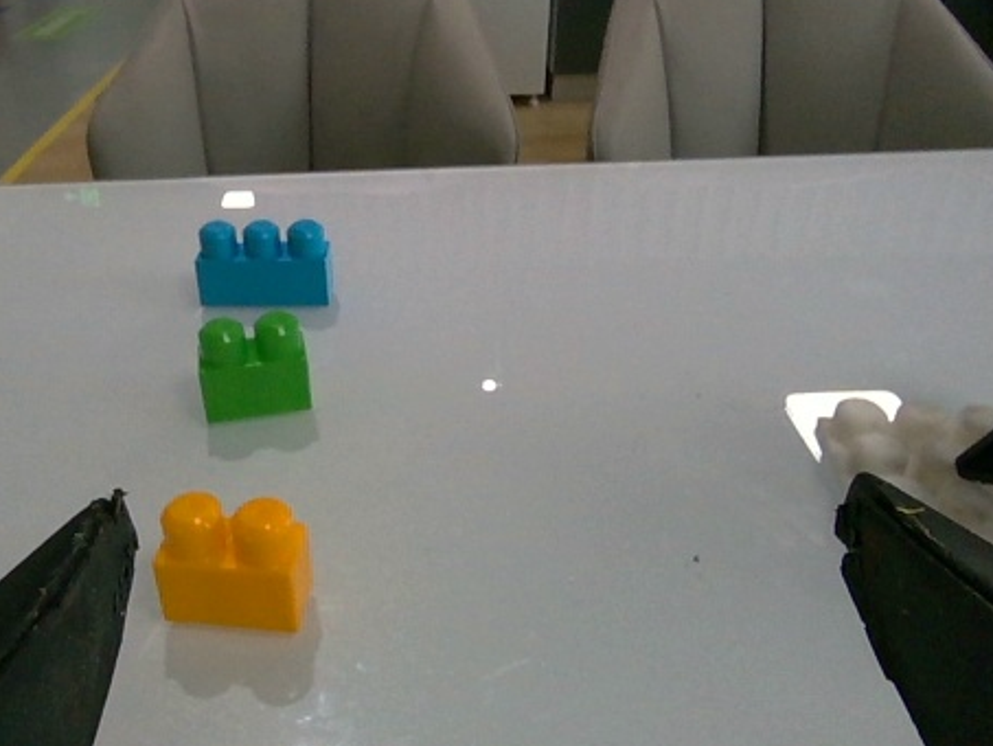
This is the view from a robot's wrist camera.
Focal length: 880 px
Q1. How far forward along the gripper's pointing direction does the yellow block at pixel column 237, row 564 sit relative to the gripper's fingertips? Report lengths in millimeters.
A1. 195 mm.

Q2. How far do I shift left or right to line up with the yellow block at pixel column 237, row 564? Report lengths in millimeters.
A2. 72 mm to the left.

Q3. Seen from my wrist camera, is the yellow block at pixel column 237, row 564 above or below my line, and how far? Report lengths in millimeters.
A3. 220 mm down.

